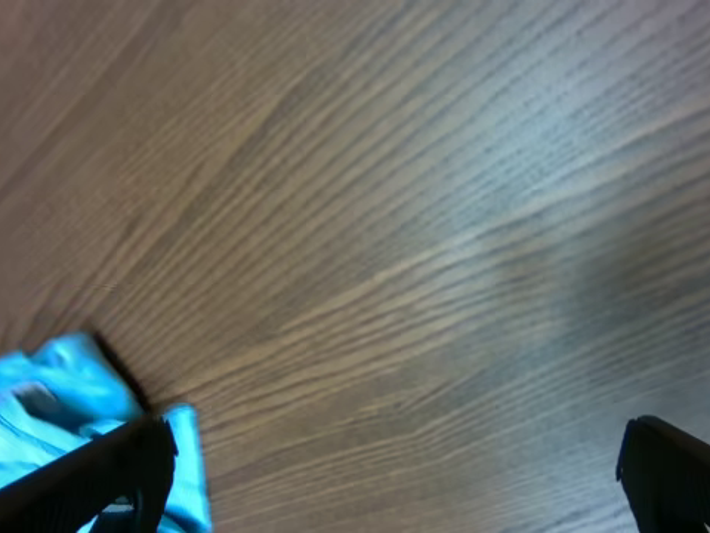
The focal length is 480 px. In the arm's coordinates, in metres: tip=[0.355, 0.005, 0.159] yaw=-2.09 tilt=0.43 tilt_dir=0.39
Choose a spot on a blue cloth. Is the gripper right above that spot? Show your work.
Blue cloth: at (27, 406)
Where the gripper would land: (507, 280)
Gap right in the picture ≈ -0.365 m
Gap up in the picture ≈ -0.128 m
Picture right, in the arm's axes = (cos(yaw), sin(yaw)) = (cos(-2.09), sin(-2.09)) = (-0.496, -0.868)
Picture up, in the arm's axes = (-sin(yaw), cos(yaw)) = (0.868, -0.496)
Move = gap right * picture right + gap up * picture up = -0.365 * (-0.496, -0.868) + (-0.128) * (0.868, -0.496) = (0.070, 0.380) m
Goal = tip + move = (0.355, 0.005) + (0.070, 0.380) = (0.425, 0.385) m
Length of the move = sqrt(0.070^2 + 0.380^2) = 0.386 m
Lined up (within 0.02 m)? 0.386 >= 0.02, so no
